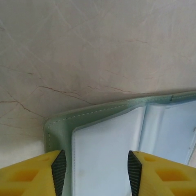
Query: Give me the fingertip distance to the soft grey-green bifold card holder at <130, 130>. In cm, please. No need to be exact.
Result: 4 cm.
